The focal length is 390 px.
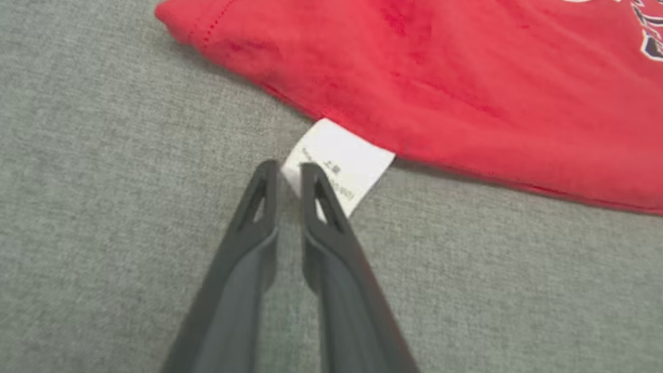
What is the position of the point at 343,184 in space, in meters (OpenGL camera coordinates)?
(0.003, 0.001, -0.116)

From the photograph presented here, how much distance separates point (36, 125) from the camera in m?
0.096

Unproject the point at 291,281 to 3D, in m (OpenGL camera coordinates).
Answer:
(-0.011, -0.025, -0.106)

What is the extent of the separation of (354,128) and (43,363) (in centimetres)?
10.4

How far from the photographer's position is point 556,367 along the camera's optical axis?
126 millimetres

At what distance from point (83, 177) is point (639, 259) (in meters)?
0.182

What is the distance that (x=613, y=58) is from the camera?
0.626 ft

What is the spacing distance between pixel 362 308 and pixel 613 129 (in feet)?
0.515

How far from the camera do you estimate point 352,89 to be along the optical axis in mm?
126

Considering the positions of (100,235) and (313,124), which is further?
(313,124)

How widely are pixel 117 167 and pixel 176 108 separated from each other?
2.5 centimetres

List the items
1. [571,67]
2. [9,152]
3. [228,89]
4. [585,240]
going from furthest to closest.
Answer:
[571,67]
[585,240]
[228,89]
[9,152]

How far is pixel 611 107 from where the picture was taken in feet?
0.578

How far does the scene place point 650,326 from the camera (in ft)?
0.464

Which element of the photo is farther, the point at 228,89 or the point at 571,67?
the point at 571,67

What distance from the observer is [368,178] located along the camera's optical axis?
0.121m

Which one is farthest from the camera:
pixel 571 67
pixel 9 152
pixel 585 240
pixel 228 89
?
pixel 571 67

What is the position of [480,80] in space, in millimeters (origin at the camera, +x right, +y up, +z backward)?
(56, 40, -150)

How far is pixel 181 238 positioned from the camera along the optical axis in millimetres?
101

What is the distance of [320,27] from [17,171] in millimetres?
100

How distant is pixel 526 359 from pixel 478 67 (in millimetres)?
100

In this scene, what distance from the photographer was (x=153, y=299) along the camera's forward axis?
94mm

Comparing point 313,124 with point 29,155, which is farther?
point 313,124
